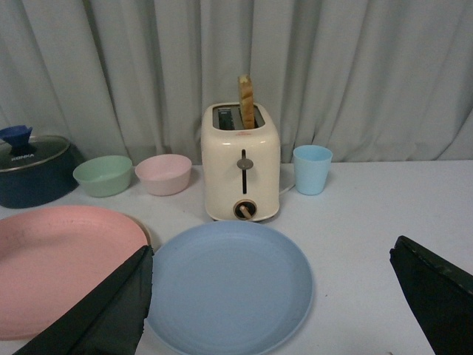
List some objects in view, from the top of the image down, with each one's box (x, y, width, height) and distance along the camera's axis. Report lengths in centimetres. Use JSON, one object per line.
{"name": "bread slice", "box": [239, 75, 16, 54], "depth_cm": 48.8}
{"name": "cream toaster", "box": [201, 103, 79, 118], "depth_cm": 43.9}
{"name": "dark blue pot", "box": [0, 136, 82, 73], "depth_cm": 56.8}
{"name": "blue cup", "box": [293, 145, 40, 50], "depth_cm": 56.5}
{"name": "pink bowl", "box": [135, 154, 56, 42], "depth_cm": 67.6}
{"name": "green bowl", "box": [73, 155, 60, 42], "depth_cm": 67.5}
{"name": "pink plate", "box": [0, 206, 147, 134], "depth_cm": 45.4}
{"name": "blue plate", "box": [148, 221, 165, 134], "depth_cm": 40.0}

